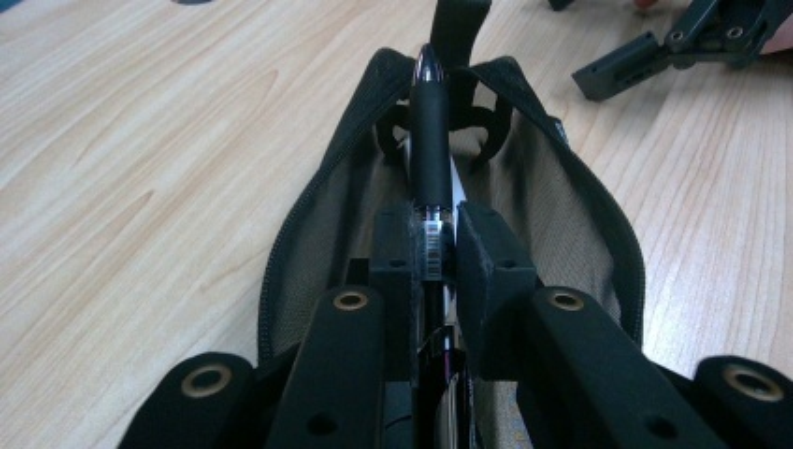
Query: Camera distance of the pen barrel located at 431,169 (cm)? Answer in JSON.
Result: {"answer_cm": 11.1}
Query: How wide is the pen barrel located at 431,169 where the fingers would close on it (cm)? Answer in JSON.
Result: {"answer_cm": 1.0}
